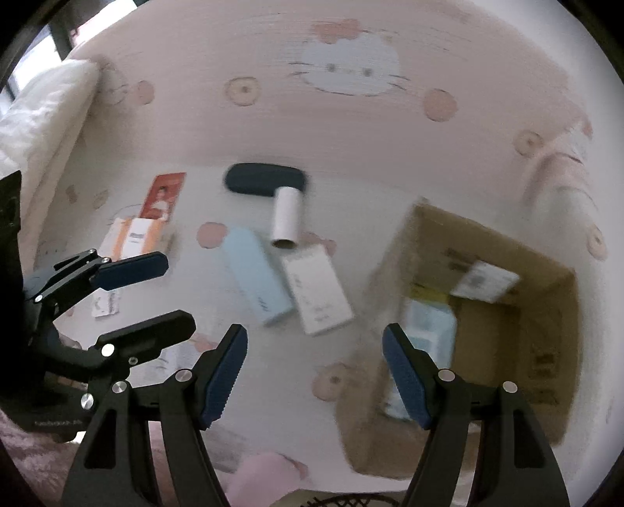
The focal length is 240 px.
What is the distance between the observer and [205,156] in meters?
0.445

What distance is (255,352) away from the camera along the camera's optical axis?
0.340m

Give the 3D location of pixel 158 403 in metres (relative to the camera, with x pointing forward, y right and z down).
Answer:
(0.061, -0.055, 0.049)

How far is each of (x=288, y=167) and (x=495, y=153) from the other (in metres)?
0.422

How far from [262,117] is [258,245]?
246mm

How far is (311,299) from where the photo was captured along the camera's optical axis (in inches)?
14.40

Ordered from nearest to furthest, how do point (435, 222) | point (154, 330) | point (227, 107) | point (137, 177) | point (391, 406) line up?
point (154, 330), point (435, 222), point (391, 406), point (227, 107), point (137, 177)

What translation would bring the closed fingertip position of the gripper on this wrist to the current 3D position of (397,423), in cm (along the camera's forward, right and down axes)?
(10.2, 9.9, 15.6)

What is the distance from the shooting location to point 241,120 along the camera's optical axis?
387mm

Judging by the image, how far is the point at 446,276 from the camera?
0.281 m

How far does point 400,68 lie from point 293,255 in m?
0.375

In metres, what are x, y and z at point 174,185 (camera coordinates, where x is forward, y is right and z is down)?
(0.439, -0.305, -0.171)

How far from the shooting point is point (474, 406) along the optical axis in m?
0.061

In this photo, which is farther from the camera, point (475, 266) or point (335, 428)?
point (335, 428)

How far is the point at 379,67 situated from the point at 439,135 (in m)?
0.168

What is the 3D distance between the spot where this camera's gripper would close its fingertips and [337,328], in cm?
23.8

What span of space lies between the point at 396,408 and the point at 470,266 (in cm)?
19.7

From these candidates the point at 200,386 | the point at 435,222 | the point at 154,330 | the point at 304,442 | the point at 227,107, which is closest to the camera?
the point at 200,386

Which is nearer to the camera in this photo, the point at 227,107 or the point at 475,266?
the point at 475,266

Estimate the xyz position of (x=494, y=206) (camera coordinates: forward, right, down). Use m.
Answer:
(0.403, 0.392, -0.125)

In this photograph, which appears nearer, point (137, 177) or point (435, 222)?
point (435, 222)

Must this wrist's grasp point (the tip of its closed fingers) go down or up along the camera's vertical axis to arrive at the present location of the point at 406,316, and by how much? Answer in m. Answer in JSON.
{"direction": "down", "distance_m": 0.032}

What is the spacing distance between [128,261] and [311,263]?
0.938ft

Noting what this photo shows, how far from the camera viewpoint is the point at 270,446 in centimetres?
28.5

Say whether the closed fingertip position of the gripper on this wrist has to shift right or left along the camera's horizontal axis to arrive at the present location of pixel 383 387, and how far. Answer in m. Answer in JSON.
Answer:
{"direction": "right", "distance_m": 0.050}

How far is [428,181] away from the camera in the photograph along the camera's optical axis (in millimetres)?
425

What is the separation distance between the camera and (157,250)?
0.354 meters
